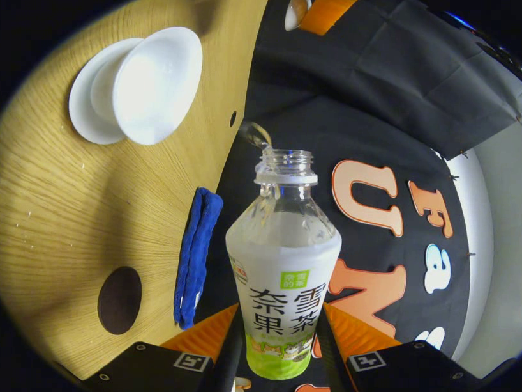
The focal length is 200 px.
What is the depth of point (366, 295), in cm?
48.4
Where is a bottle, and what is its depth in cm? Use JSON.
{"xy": [283, 238], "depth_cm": 7.6}
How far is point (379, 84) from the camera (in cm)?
54.8
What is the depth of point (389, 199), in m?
0.651
